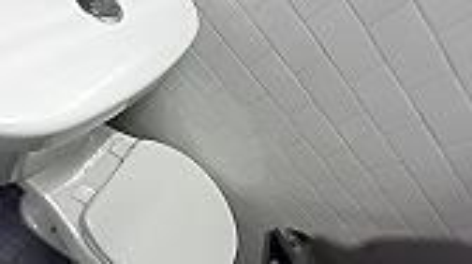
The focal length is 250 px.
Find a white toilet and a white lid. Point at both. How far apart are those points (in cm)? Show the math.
White toilet: pixel (125, 206), depth ≈ 62.2 cm
White lid: pixel (158, 220), depth ≈ 66.2 cm
Offset in the image plane ≈ 8.6 cm
Depth offset = 66.2 - 62.2 = 4.0 cm
Distance = sqrt(offset in the image plane^2 + depth offset^2) = sqrt(8.6^2 + 4.0^2) = 9.5 cm
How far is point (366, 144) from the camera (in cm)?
56.9
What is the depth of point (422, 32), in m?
0.41
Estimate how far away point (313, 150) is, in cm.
63.4
